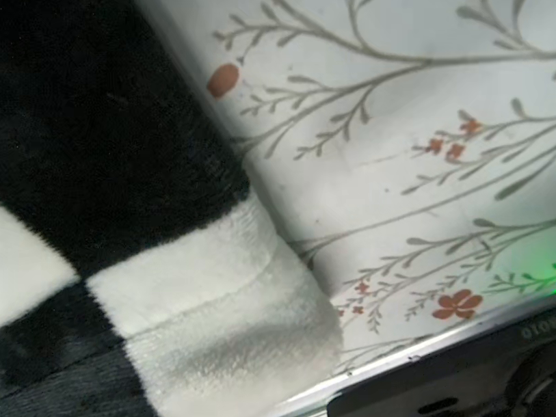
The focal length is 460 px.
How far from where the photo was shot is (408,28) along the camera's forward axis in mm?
112

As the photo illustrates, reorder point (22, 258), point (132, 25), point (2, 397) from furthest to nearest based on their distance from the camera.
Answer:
point (2, 397)
point (22, 258)
point (132, 25)

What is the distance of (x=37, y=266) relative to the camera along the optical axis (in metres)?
0.13

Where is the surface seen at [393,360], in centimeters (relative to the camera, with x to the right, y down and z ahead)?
(4.4, 5.6, 17.8)

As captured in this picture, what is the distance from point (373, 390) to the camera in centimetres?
18.3

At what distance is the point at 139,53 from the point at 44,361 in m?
0.11

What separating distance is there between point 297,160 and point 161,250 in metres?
0.04

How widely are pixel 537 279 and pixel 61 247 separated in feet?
0.49

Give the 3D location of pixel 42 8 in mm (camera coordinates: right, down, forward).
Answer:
(-52, -40, 102)

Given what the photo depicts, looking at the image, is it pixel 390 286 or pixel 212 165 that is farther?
pixel 390 286

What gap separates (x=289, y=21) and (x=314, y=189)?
43 mm

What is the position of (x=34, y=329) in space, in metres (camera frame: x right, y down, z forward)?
(-0.081, 0.038, 0.145)

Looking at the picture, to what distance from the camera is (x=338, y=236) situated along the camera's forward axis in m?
0.14

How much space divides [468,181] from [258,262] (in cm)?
6.2

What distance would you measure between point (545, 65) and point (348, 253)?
0.07 m

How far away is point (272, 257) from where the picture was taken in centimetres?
13.1

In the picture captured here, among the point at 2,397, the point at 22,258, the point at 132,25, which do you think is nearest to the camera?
the point at 132,25

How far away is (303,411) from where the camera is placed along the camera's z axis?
0.20 metres

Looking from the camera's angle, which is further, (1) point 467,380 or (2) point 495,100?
(1) point 467,380

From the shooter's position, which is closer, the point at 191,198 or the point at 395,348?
the point at 191,198

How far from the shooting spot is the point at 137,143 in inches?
4.63

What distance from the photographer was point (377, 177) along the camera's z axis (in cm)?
13.3

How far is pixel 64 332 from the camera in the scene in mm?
144
